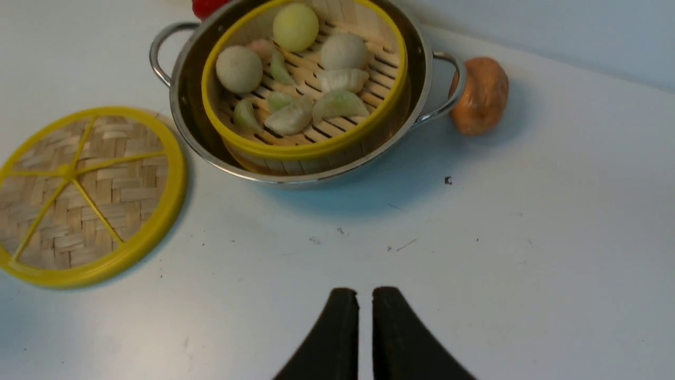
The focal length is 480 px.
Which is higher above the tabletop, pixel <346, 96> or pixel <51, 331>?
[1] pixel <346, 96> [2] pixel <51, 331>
[1] pixel <346, 96>
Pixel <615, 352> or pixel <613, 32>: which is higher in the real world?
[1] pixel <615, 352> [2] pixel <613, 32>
[2] pixel <613, 32>
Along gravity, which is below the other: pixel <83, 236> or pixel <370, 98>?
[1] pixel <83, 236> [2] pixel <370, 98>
[1] pixel <83, 236>
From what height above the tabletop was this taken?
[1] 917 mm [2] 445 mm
[2] 445 mm
